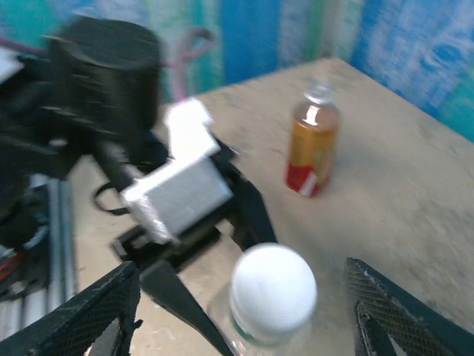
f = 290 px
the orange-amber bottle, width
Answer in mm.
60 mm
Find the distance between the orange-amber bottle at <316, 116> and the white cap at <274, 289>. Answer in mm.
289 mm
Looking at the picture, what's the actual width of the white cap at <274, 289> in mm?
40 mm
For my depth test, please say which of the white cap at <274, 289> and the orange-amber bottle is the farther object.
the orange-amber bottle
